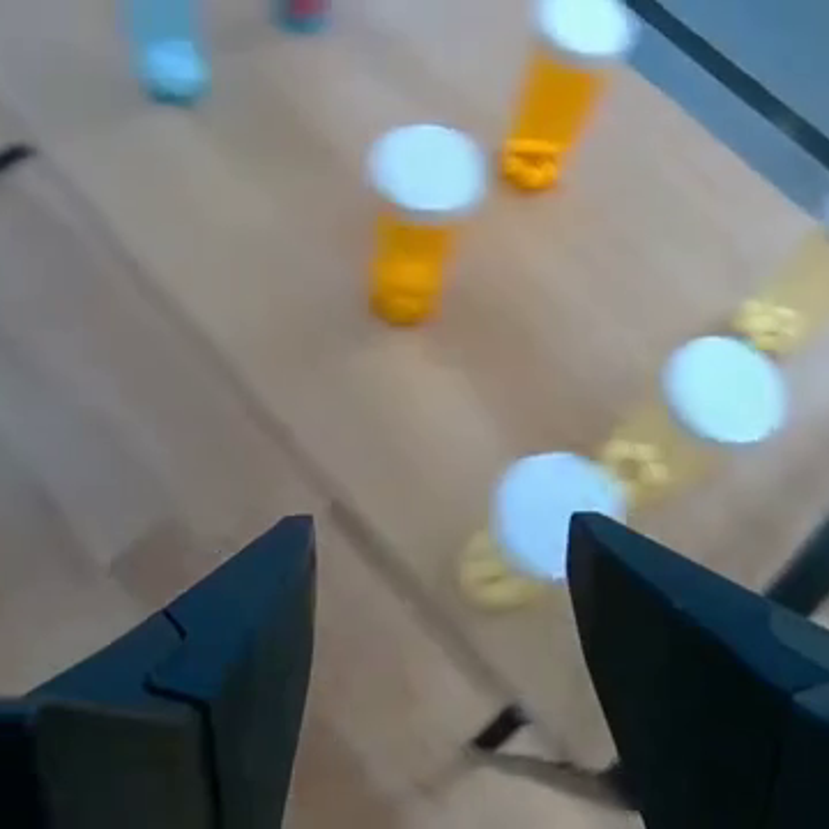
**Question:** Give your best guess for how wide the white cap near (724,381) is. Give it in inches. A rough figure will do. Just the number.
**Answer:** 1

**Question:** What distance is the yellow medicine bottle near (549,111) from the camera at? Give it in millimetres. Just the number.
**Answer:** 226

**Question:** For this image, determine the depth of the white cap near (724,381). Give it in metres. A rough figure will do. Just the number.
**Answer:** 0.17

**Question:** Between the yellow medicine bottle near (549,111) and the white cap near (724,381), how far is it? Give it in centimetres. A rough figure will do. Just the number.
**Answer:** 11

